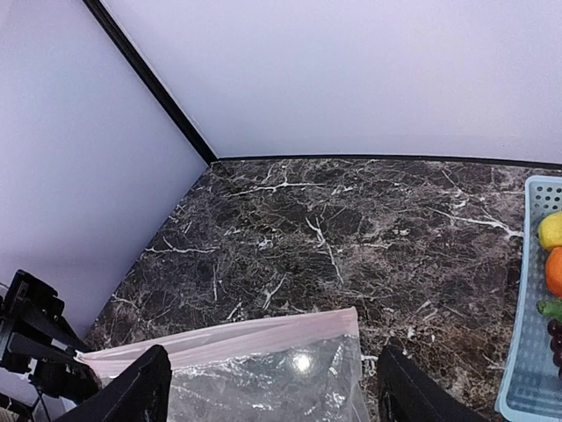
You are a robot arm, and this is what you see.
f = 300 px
The distance between the camera and pixel (452, 380) comes out to 10.6 inches.
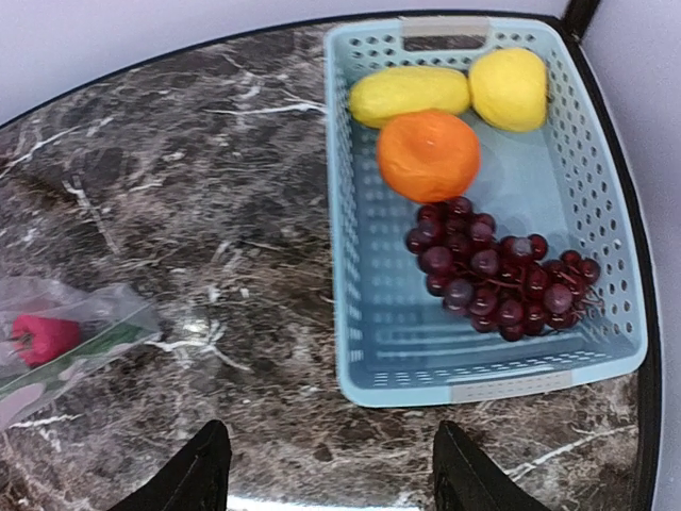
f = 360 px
The distance between the camera and pixel (268, 374) comes out to 11.6 inches.
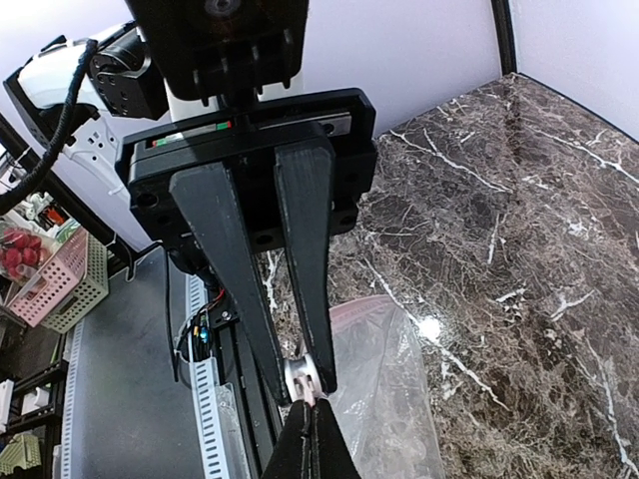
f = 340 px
The distance between the camera and pixel (72, 415) comes out to 20.1 inches.
